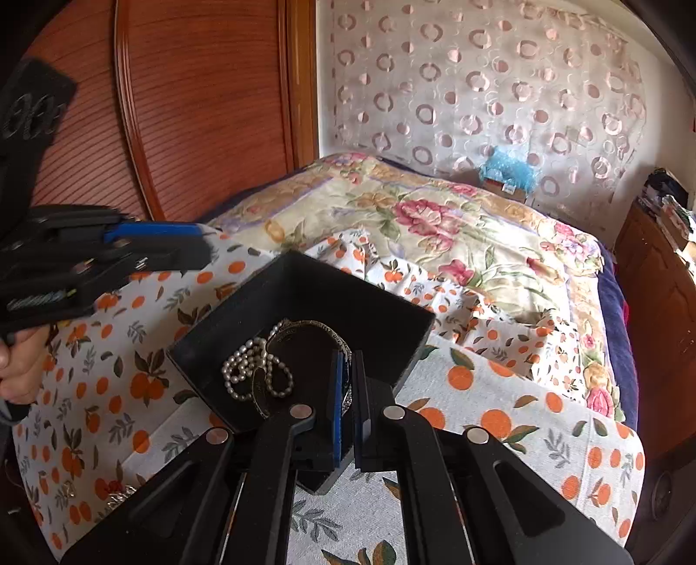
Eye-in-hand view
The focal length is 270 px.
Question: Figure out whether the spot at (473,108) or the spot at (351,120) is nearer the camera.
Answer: the spot at (473,108)

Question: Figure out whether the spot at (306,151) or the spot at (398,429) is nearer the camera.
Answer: the spot at (398,429)

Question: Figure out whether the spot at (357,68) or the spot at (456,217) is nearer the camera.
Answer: the spot at (456,217)

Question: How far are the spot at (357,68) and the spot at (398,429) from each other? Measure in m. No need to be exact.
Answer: roughly 2.2 meters

